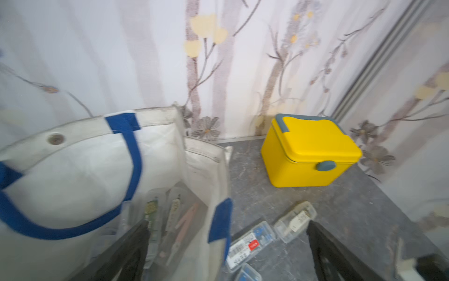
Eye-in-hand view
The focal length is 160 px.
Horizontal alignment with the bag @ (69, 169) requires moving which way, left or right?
Left.
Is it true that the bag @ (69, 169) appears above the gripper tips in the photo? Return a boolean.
True.
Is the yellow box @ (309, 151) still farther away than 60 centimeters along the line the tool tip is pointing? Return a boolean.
False
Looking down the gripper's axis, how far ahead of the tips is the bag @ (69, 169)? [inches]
About 4 inches.
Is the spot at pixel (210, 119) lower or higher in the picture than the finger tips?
Higher.
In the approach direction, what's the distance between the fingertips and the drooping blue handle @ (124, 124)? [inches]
About 6 inches.
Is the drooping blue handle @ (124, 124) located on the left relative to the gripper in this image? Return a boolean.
True
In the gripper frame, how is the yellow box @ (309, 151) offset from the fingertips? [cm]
19 centimeters to the right / 10 centimeters down / 25 centimeters forward.
